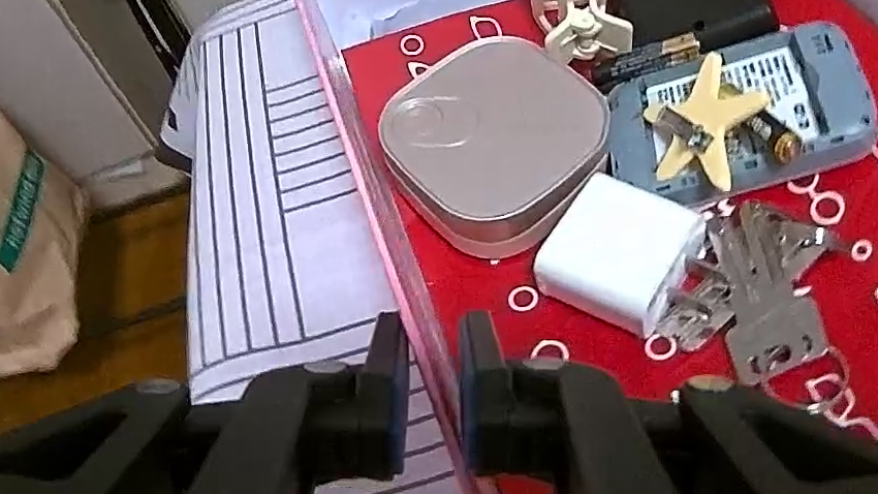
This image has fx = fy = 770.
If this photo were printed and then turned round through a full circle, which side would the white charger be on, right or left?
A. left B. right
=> B
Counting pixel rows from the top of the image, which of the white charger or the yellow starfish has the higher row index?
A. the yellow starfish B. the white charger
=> B
